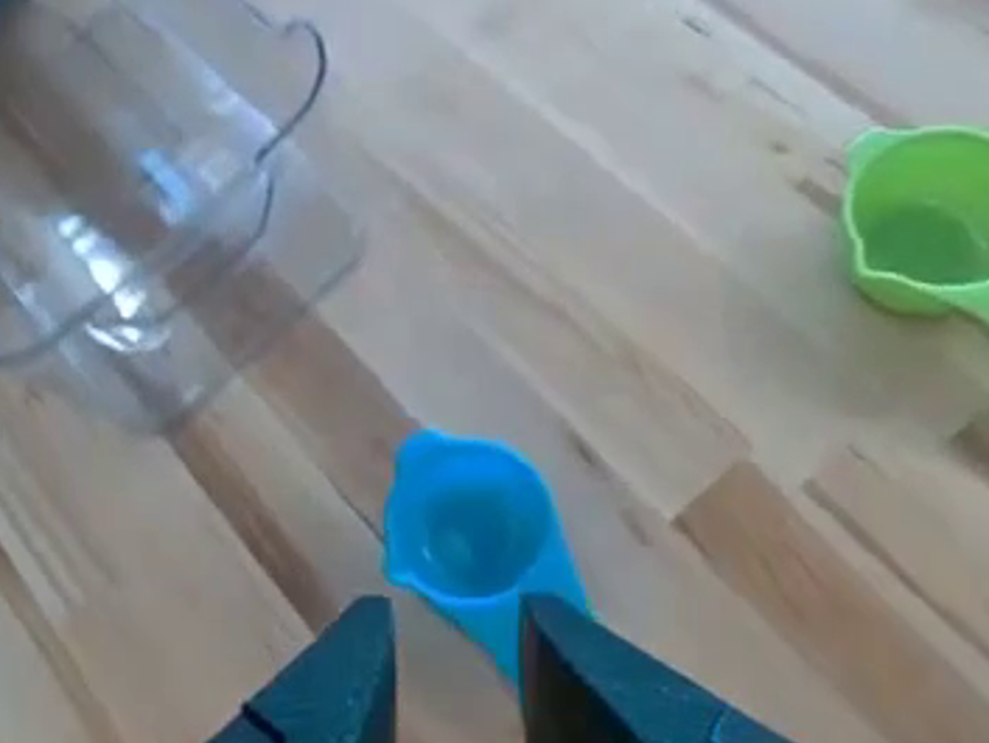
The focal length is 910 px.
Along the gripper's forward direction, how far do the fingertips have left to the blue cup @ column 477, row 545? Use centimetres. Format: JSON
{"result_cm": 21.8}
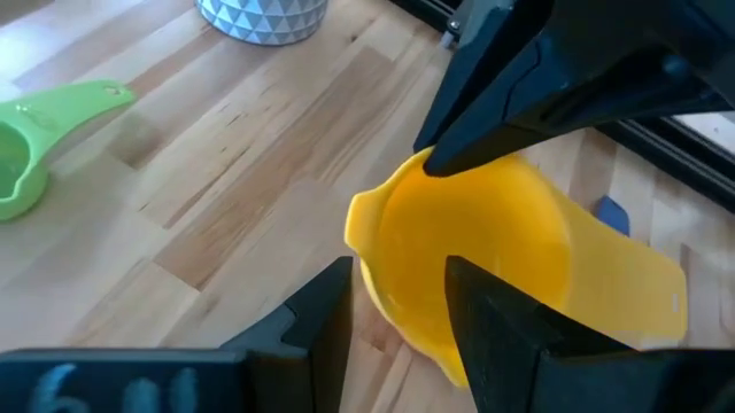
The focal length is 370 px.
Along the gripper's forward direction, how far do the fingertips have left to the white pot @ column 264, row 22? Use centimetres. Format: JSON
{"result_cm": 26.4}
